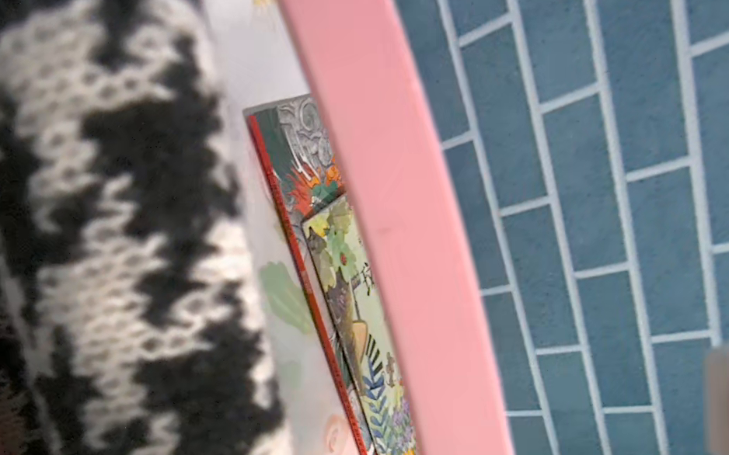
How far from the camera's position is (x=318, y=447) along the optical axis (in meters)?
0.254

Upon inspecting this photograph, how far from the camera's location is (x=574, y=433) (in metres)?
0.532

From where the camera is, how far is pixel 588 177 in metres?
0.456

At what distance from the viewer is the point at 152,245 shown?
0.165ft

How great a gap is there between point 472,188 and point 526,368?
173mm

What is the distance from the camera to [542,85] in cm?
44.2

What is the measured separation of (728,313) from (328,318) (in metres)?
0.330

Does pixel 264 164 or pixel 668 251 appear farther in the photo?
pixel 668 251

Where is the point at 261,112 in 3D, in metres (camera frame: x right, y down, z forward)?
(-0.052, -0.051, 0.264)

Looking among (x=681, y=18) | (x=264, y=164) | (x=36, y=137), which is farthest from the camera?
(x=681, y=18)

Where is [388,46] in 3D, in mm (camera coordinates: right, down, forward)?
(2, -19, 69)

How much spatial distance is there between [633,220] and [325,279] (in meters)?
0.276

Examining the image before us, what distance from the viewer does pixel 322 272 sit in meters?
0.283

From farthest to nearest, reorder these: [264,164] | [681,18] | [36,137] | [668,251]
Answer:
[668,251], [681,18], [264,164], [36,137]

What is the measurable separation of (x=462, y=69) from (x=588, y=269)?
18.2 cm

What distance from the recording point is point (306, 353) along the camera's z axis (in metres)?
0.261

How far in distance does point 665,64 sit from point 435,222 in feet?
1.317

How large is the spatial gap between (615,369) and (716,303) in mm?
86

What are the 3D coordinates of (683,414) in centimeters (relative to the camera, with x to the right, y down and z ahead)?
(25.9, 15.2, 49.0)

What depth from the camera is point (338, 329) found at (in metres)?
0.287

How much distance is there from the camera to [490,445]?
69 mm

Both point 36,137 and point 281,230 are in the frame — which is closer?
point 36,137

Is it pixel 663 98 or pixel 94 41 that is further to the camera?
pixel 663 98
